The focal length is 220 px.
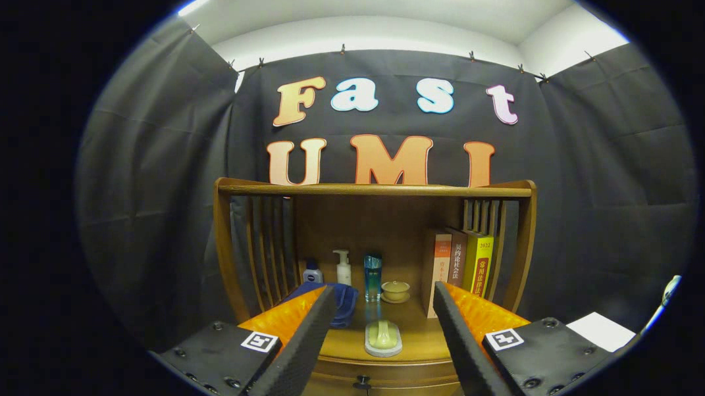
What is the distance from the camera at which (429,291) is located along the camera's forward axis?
1.616 ft

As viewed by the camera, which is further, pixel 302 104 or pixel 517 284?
pixel 302 104

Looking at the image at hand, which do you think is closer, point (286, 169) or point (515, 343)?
point (515, 343)

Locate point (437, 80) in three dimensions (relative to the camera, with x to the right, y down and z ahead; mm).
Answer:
(385, -663, 836)

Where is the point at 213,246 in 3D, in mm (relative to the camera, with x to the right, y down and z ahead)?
(-755, 282, 948)

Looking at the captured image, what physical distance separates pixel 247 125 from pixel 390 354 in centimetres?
127.8

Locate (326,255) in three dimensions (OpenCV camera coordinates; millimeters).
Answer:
(-93, 221, 703)

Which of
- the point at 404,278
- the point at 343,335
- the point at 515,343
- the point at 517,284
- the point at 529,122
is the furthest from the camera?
the point at 529,122

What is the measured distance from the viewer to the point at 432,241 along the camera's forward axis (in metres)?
0.503

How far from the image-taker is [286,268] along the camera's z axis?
63.6 centimetres

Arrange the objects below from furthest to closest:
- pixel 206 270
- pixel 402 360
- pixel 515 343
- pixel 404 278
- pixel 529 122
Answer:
pixel 206 270 > pixel 529 122 > pixel 404 278 > pixel 402 360 > pixel 515 343

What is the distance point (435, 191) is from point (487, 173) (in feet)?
2.174

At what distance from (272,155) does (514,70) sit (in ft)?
4.802

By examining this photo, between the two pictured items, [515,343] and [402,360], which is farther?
[402,360]

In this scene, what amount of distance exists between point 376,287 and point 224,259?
459mm

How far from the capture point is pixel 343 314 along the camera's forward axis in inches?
18.27

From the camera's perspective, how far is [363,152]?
865mm

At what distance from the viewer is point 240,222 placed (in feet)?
3.490

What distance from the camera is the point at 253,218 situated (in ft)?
1.603

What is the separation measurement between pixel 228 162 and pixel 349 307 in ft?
3.468

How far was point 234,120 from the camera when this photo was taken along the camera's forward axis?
106.1cm

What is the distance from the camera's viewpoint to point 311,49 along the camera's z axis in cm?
96.9

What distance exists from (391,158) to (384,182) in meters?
0.118
